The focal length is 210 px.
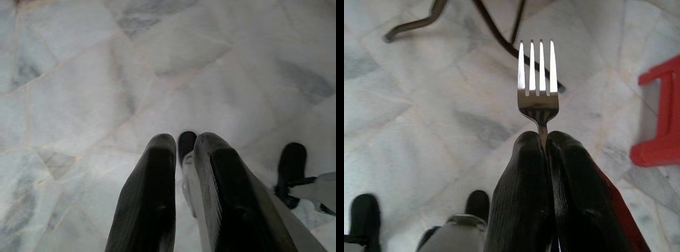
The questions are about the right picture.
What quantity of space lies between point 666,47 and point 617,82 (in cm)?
27.4

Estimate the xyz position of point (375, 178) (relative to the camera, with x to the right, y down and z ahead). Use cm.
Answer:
(-40.7, 16.3, 62.2)

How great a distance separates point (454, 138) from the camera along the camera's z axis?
0.67 meters

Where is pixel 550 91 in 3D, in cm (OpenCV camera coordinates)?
(2.1, -1.8, 11.7)

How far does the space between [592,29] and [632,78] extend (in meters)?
0.25

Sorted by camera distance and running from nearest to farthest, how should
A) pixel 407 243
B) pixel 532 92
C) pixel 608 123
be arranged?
pixel 532 92 → pixel 407 243 → pixel 608 123

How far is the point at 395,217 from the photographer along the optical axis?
604mm

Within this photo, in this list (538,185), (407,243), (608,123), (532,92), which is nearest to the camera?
(538,185)

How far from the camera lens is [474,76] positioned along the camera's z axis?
0.72 meters

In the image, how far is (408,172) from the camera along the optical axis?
634mm

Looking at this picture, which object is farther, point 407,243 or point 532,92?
point 407,243

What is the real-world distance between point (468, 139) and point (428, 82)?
236 millimetres

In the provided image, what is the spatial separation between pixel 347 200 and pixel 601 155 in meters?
0.79

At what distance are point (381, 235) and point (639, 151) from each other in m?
0.82

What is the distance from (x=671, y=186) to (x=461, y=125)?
2.377ft

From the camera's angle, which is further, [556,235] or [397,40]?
[397,40]

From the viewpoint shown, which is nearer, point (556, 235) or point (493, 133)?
point (556, 235)

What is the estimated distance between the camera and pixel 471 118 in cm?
68.9

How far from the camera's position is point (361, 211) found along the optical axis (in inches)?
22.56

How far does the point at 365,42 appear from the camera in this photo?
0.73 metres

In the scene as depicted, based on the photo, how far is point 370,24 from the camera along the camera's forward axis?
0.75 m

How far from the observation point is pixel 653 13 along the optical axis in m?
0.86

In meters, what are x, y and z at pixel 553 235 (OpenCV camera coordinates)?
(0.012, 0.032, 0.060)
